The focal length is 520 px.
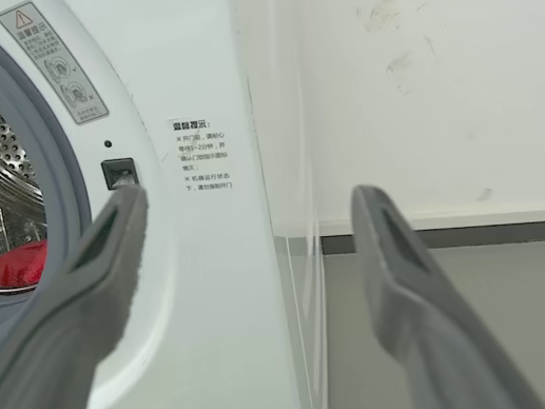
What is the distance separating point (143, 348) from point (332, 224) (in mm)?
677

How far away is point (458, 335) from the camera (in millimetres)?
80

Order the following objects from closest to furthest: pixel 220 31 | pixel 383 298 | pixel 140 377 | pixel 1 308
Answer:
1. pixel 383 298
2. pixel 220 31
3. pixel 140 377
4. pixel 1 308

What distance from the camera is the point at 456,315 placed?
8.3cm

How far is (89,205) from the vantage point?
14.68 inches

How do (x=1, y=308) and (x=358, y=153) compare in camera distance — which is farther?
(x=358, y=153)

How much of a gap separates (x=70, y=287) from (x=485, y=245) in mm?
1044

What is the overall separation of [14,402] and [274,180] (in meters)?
0.314

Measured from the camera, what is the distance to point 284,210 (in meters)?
0.412

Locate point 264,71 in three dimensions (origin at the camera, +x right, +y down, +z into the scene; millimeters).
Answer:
(-6, -94, 360)

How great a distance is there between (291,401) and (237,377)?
0.154 ft

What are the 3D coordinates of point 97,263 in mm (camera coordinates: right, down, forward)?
(-30, 10, 88)

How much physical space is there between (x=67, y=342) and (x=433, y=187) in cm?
97.4

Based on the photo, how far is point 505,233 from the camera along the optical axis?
101.0 cm

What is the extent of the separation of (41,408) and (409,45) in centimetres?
90.0

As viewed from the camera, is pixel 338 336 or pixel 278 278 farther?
pixel 338 336

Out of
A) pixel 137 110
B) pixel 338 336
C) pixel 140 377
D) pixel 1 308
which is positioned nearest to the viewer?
pixel 137 110

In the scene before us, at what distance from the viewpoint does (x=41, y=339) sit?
7.3 cm

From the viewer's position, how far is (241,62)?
0.292 m

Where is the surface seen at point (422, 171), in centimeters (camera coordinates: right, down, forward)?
(27.4, -6.3, 97.8)

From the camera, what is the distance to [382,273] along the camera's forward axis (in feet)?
0.307

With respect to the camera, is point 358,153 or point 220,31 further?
point 358,153

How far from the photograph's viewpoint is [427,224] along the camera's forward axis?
1.012m
